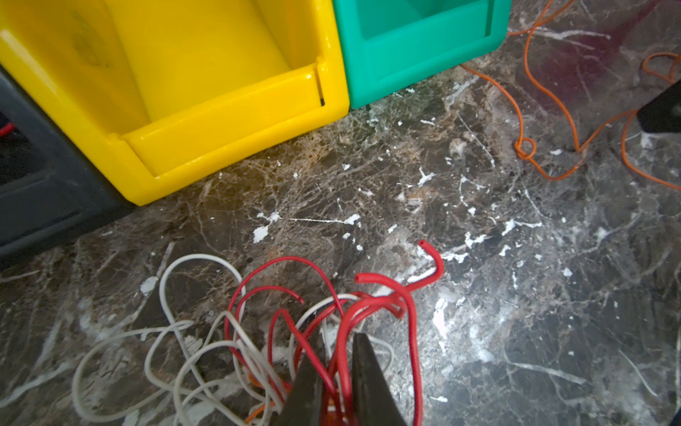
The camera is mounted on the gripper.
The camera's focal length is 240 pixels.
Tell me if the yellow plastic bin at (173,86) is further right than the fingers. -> No.
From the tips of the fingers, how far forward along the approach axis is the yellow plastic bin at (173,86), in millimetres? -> 117 millimetres more.
